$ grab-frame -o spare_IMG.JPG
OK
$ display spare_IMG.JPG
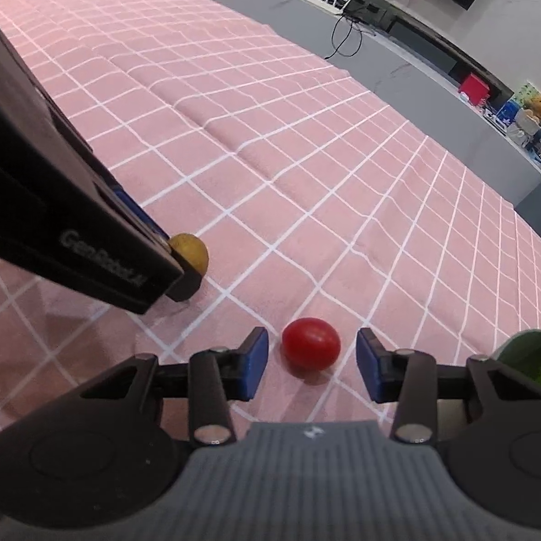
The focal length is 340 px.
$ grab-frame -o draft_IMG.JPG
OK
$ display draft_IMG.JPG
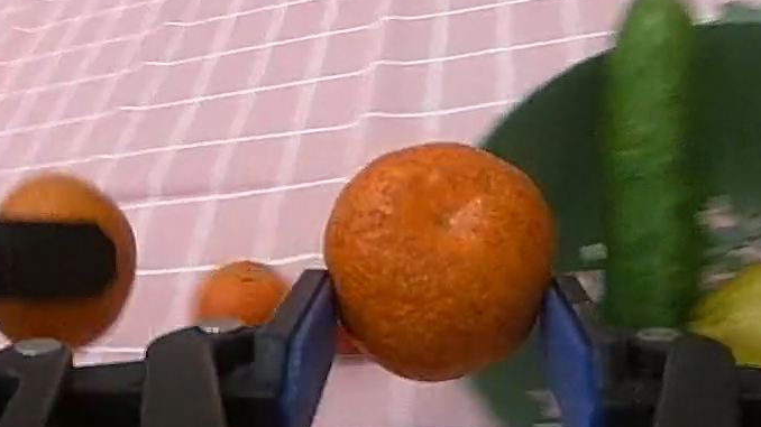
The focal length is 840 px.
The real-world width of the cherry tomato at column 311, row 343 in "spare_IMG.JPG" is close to 3.1 cm.
